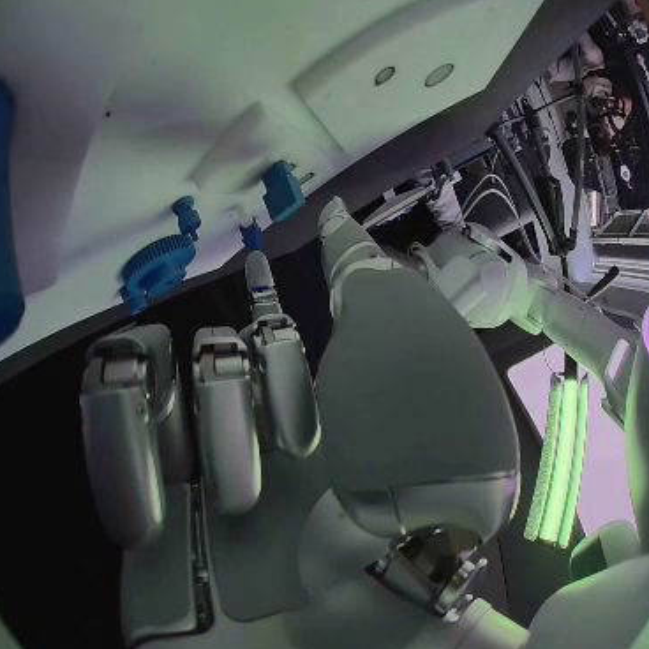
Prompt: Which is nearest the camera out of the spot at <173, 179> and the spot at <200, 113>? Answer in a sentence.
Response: Looking at the spot at <173, 179> and the spot at <200, 113>, what sits nearer the lens is the spot at <200, 113>.

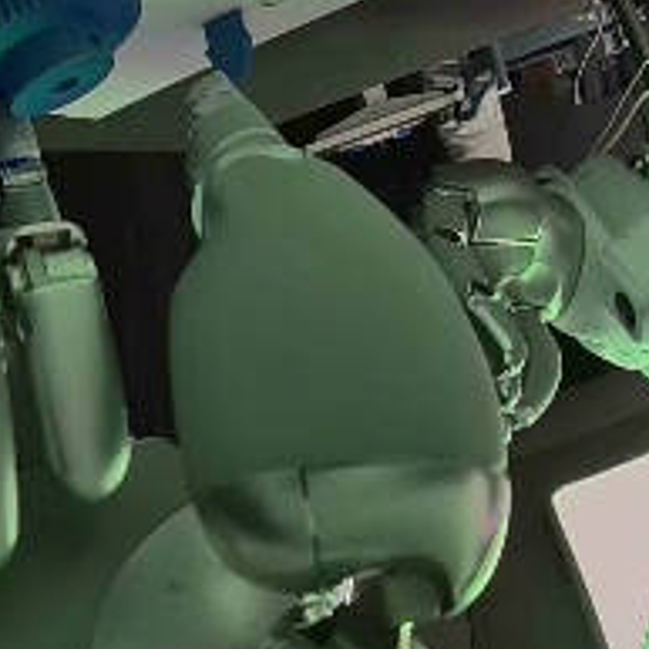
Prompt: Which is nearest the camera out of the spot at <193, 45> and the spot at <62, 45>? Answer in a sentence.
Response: Looking at the spot at <193, 45> and the spot at <62, 45>, what sits nearer the lens is the spot at <62, 45>.

